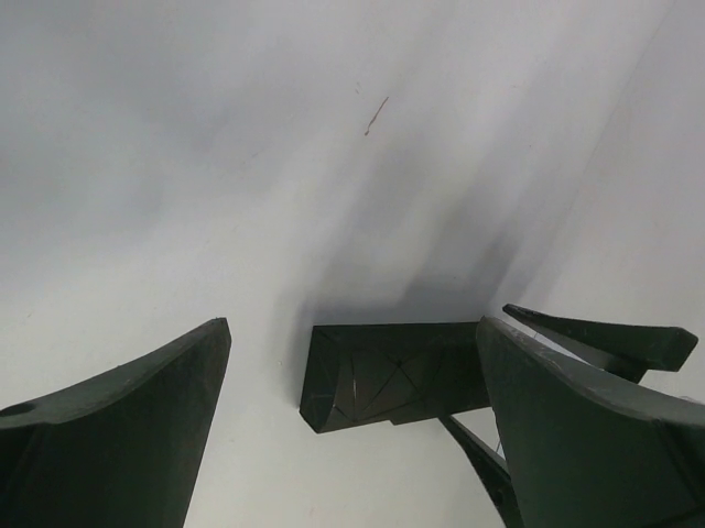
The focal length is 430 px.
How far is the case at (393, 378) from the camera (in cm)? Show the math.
True size ≈ 5.7 cm
Endpoints: (392, 325), (395, 424)
Size in pixels = √((395 − 392)² + (424 − 325)²) = 99 px
Distance = focal length × true size / size in pixels = 430 × 5.7 / 99 = 24.8 cm
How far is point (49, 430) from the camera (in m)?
0.063
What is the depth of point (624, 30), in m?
0.338
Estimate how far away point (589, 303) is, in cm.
40.7
